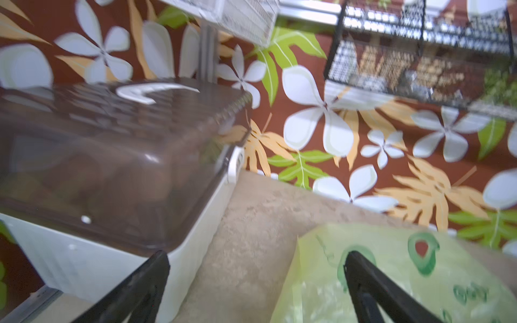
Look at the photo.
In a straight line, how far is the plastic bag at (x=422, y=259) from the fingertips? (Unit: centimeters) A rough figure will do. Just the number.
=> 25
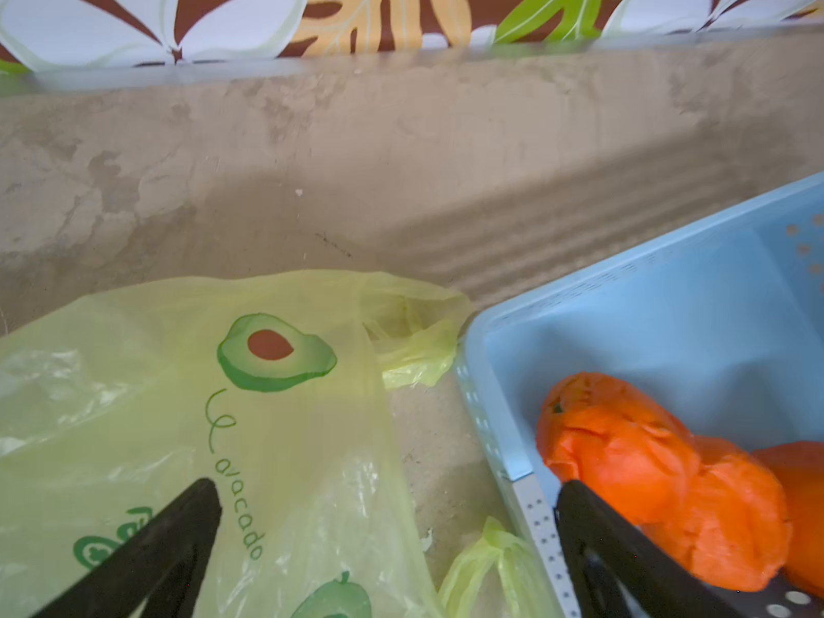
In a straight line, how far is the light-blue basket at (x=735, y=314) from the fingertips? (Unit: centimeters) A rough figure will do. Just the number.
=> 31
